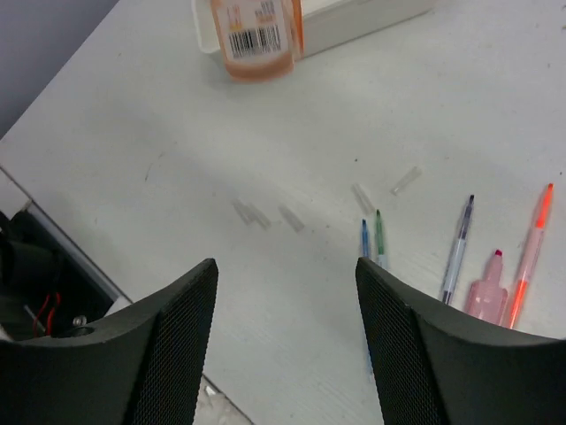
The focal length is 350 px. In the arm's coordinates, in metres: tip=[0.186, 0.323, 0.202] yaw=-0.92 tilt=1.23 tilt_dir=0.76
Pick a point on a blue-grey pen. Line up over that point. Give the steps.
Blue-grey pen: at (456, 254)
Spot straight below the gripper: (343, 302)
Error right in the image ≈ 0.102 m
Error up in the image ≈ 0.038 m
Image right, in the arm's axes = (cos(yaw), sin(yaw)) = (cos(-0.92), sin(-0.92)) = (0.606, -0.796)
Image up, in the arm's axes = (-sin(yaw), cos(yaw)) = (0.796, 0.606)
Move = error right × image right + error up × image up = 0.102 × (0.606, -0.796) + 0.038 × (0.796, 0.606) = (0.092, -0.058) m
Target = tip + move = (0.186, 0.323) + (0.092, -0.058) = (0.278, 0.265) m
Length of the move = √(0.092² + (-0.058)²) = 0.109 m
Already lined up (within 0.02 m)? 0.109 ≥ 0.02, so no
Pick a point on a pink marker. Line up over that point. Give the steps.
Pink marker: at (486, 298)
Spot straight below the gripper: (343, 302)
Error right in the image ≈ 0.119 m
Error up in the image ≈ 0.000 m
Image right, in the arm's axes = (cos(yaw), sin(yaw)) = (cos(-0.92), sin(-0.92)) = (0.606, -0.796)
Image up, in the arm's axes = (-sin(yaw), cos(yaw)) = (0.796, 0.606)
Move = error right × image right + error up × image up = 0.119 × (0.606, -0.796) + 0.000 × (0.796, 0.606) = (0.072, -0.095) m
Target = tip + move = (0.186, 0.323) + (0.072, -0.095) = (0.258, 0.228) m
Length of the move = √(0.072² + (-0.095)²) = 0.119 m
Already lined up (within 0.02 m)? 0.119 ≥ 0.02, so no
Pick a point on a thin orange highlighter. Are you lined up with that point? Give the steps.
Thin orange highlighter: at (535, 236)
Spot straight below the gripper: (343, 302)
Error right in the image ≈ 0.166 m
Error up in the image ≈ 0.050 m
Image right, in the arm's axes = (cos(yaw), sin(yaw)) = (cos(-0.92), sin(-0.92)) = (0.606, -0.796)
Image up, in the arm's axes = (-sin(yaw), cos(yaw)) = (0.796, 0.606)
Move = error right × image right + error up × image up = 0.166 × (0.606, -0.796) + 0.050 × (0.796, 0.606) = (0.140, -0.102) m
Target = tip + move = (0.186, 0.323) + (0.140, -0.102) = (0.326, 0.221) m
Length of the move = √(0.140² + (-0.102)²) = 0.173 m
Lined up (within 0.02 m)? 0.173 ≥ 0.02, so no
